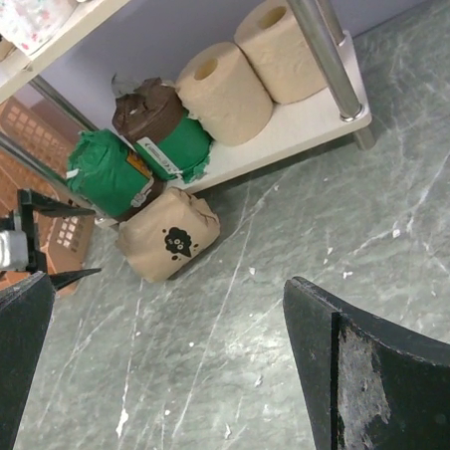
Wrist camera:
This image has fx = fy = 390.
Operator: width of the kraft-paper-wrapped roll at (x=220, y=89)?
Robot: 10 cm.
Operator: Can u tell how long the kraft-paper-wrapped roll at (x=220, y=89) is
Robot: 15 cm.
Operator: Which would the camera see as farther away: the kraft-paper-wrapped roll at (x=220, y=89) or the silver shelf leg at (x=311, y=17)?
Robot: The kraft-paper-wrapped roll.
